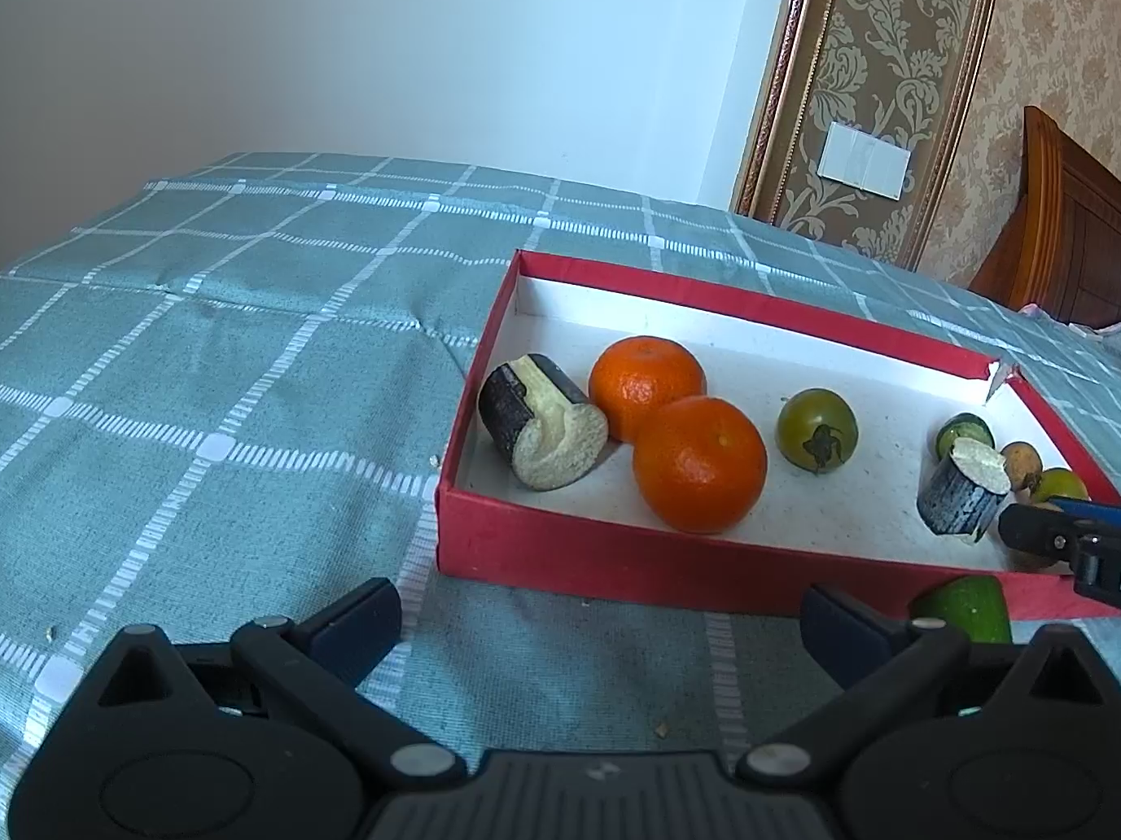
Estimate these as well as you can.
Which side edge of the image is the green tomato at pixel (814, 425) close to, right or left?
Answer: right
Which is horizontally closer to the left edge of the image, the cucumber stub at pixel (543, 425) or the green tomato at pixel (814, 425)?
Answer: the cucumber stub
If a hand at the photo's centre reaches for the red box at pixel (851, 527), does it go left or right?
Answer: right
